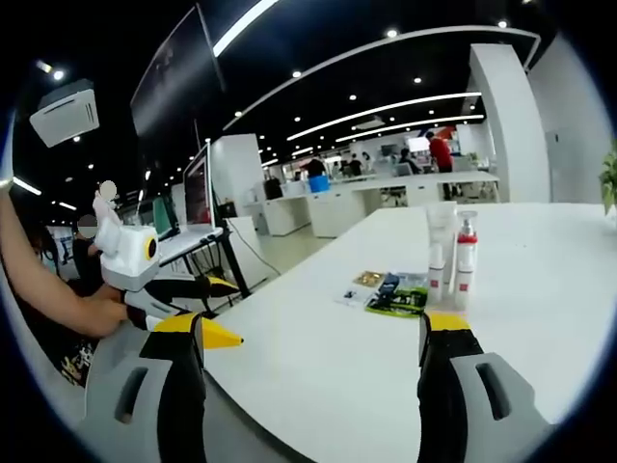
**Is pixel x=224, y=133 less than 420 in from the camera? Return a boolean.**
true

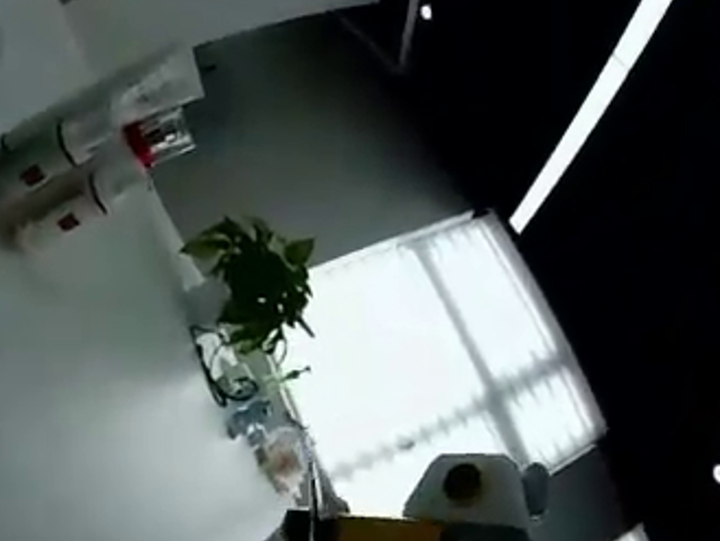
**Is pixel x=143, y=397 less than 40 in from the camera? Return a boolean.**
true

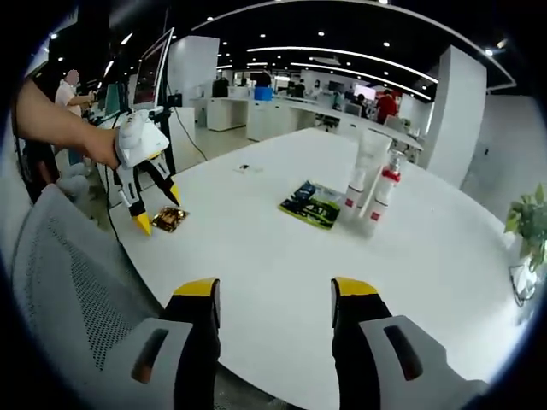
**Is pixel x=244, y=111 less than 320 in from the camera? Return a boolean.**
true

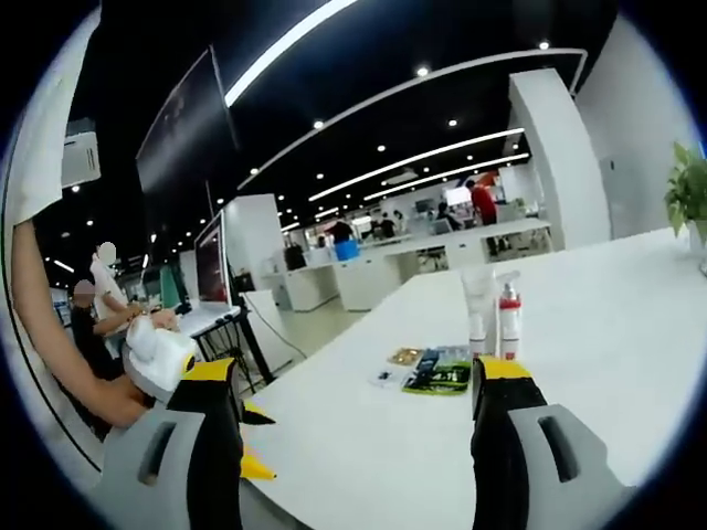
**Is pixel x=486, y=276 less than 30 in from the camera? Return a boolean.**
true

